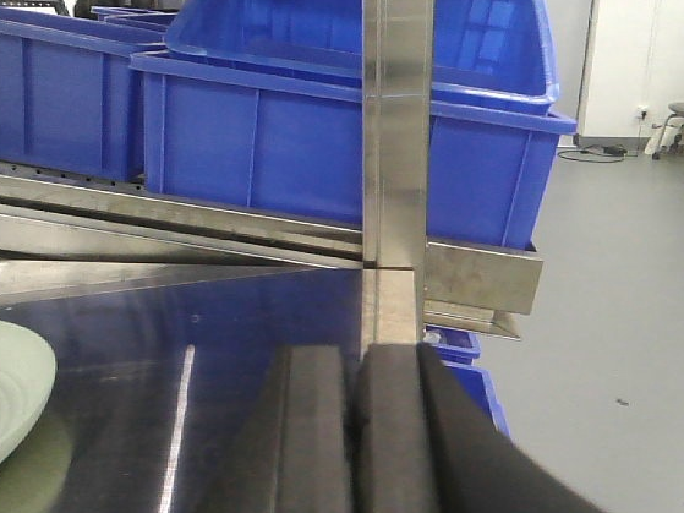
Operator: How much farther from the camera is the spot at x=657, y=265 than the spot at x=507, y=157?
a. 272.5 centimetres
b. 137.5 centimetres
c. 193.6 centimetres
Robot: c. 193.6 centimetres
Operator: So how far away from us is the rack post at x=397, y=132 in this picture?
a. 15.2 centimetres
b. 29.3 centimetres
c. 7.9 centimetres
d. 56.5 centimetres
Robot: d. 56.5 centimetres
Operator: I need to know: is the spot at x=286, y=366 nearer the camera than the spot at x=3, y=479 is?
a. No
b. Yes
Robot: b. Yes
Operator: From the camera, how far is the spot at x=295, y=489?
a. 15.9 centimetres
b. 8.0 centimetres
c. 5.6 centimetres
d. 11.3 centimetres
Robot: b. 8.0 centimetres
